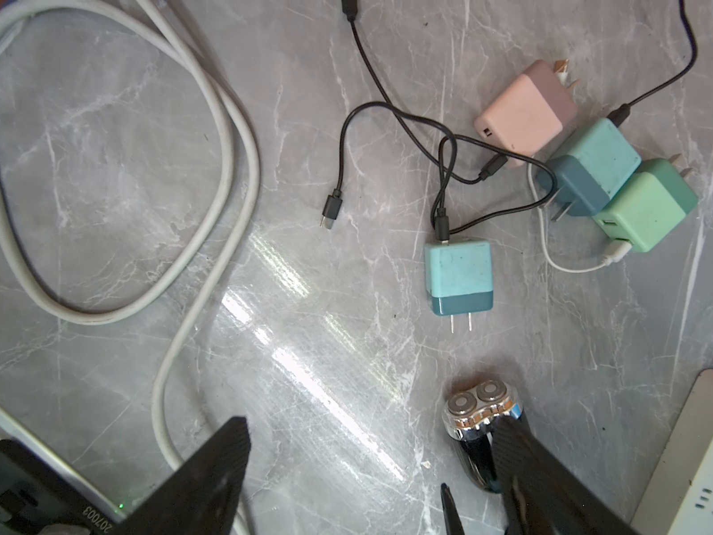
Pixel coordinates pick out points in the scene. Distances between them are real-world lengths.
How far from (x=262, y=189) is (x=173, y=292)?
9.5cm

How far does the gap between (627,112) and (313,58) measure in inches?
8.28

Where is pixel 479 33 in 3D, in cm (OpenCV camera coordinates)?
(8.3, -14.8, 19.5)

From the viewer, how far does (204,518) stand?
0.076m

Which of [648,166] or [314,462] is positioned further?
[314,462]

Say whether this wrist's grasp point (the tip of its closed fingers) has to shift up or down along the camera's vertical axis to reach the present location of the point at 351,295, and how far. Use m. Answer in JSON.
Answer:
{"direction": "up", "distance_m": 0.030}

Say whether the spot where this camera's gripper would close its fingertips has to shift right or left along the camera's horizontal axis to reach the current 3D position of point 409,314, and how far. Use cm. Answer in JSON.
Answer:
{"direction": "right", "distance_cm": 3.4}

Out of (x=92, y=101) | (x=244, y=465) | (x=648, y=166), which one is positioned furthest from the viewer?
(x=92, y=101)

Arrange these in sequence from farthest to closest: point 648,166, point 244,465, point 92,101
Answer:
point 92,101 > point 648,166 > point 244,465

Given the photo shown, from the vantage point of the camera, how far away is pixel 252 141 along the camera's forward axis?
0.203 m

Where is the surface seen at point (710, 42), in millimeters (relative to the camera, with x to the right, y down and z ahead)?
(249, -147, 193)

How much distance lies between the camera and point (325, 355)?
229mm

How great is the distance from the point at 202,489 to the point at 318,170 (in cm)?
17.8

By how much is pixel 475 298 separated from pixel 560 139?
0.409 feet

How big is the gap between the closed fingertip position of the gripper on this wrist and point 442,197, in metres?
0.144

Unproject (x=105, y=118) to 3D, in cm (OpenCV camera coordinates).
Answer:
(-16.6, -9.3, 20.7)

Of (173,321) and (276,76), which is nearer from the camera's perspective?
(276,76)

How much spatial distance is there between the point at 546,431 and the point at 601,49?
26.9 centimetres

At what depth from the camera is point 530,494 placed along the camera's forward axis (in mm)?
80

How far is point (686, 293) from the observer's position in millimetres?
218

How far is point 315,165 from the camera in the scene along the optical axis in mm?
209

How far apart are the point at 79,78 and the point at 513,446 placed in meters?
0.305

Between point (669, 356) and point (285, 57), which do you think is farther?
point (669, 356)

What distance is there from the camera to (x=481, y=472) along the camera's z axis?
0.209 metres

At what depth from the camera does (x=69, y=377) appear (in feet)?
0.769

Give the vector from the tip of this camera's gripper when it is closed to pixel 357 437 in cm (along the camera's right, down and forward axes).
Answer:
(-0.5, 7.6, 14.3)

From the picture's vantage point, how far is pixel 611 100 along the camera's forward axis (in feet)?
0.655
